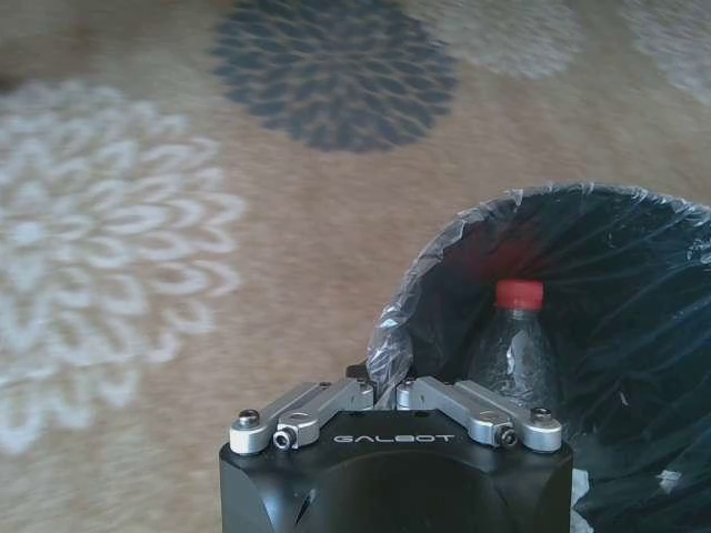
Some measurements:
### Longest visible extent of the red cap near [514, 293] (inches)?
About 1.0 in

### How far is the trash bin near [620, 255] from the red cap near [514, 293] (inches)?
About 2.3 in

### What gripper opening do I need for the red cap near [514, 293] (inches)?
About 0.6 in

